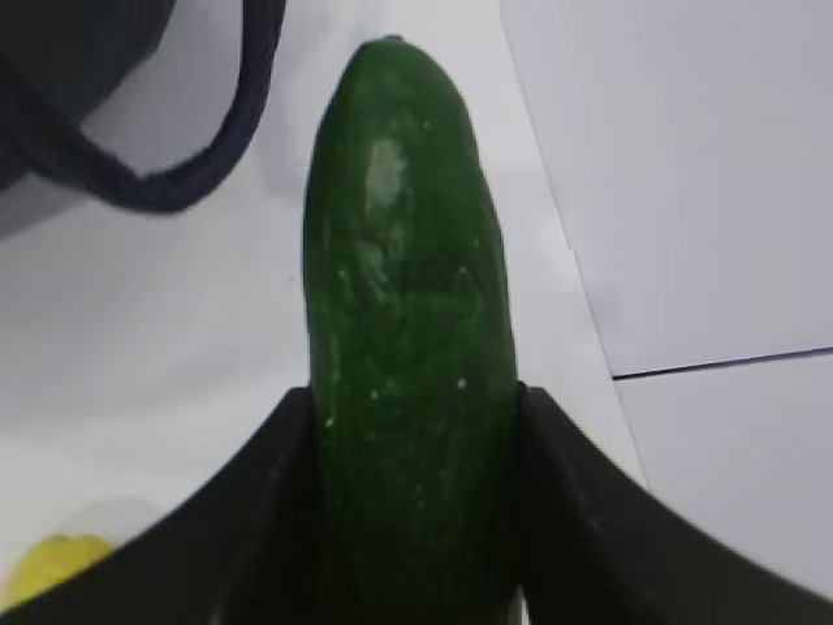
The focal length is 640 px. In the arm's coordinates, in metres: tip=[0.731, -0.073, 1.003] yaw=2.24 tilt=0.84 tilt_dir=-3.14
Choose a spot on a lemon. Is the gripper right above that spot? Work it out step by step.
Lemon: pixel (56, 559)
Going straight down, the gripper lands at: (150, 423)
Gap right in the picture ≈ -0.035 m
Gap up in the picture ≈ -0.045 m
Picture right, in the arm's axes = (cos(yaw), sin(yaw)) = (cos(2.24), sin(2.24)) = (-0.620, 0.784)
Picture up, in the arm's axes = (-sin(yaw), cos(yaw)) = (-0.784, -0.620)
Move = gap right × picture right + gap up × picture up = -0.035 × (-0.620, 0.784) + (-0.045) × (-0.784, -0.620) = (0.057, 0.000) m
Goal = tip + move = (0.731, -0.073) + (0.057, 0.000) = (0.788, -0.073) m
Length of the move = √(0.057² + 0.000²) = 0.057 m
Lined up (within 0.02 m)? 0.057 ≥ 0.02, so no
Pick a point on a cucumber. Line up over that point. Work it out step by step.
Cucumber: pixel (411, 345)
Going straight down, the gripper lands at: (150, 423)
Gap right in the picture ≈ -0.020 m (measured in the arm's xy plane; from this camera angle, the point appears right of the landing spot)
Gap up in the picture ≈ 0.011 m
Picture right, in the arm's axes = (cos(yaw), sin(yaw)) = (cos(2.24), sin(2.24)) = (-0.620, 0.784)
Picture up, in the arm's axes = (-sin(yaw), cos(yaw)) = (-0.784, -0.620)
Move = gap right × picture right + gap up × picture up = -0.020 × (-0.620, 0.784) + 0.011 × (-0.784, -0.620) = (0.004, -0.022) m
Goal = tip + move = (0.731, -0.073) + (0.004, -0.022) = (0.735, -0.095) m
Length of the move = √(0.004² + (-0.022)²) = 0.022 m
Lined up to begin with (within 0.02 m)? 0.022 ≥ 0.02, so no
